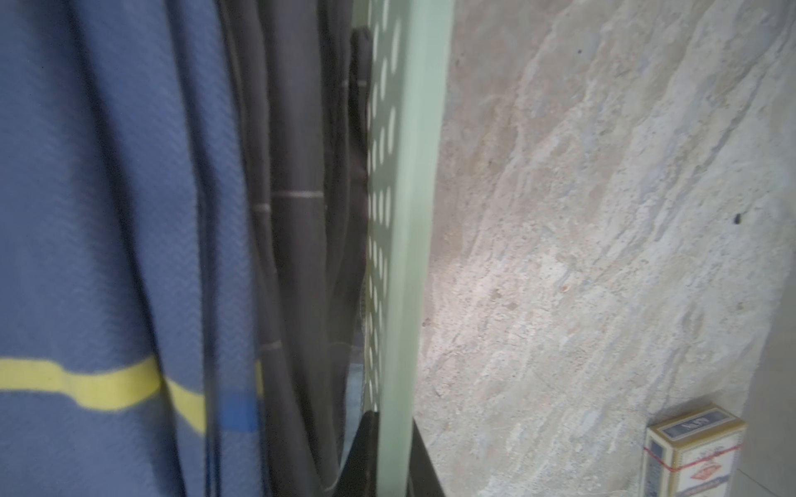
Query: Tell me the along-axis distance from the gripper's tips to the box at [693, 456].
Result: 59mm.
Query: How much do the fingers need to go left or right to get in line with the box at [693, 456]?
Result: 218mm to the right.
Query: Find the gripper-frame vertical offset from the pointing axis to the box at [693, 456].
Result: 122mm down.
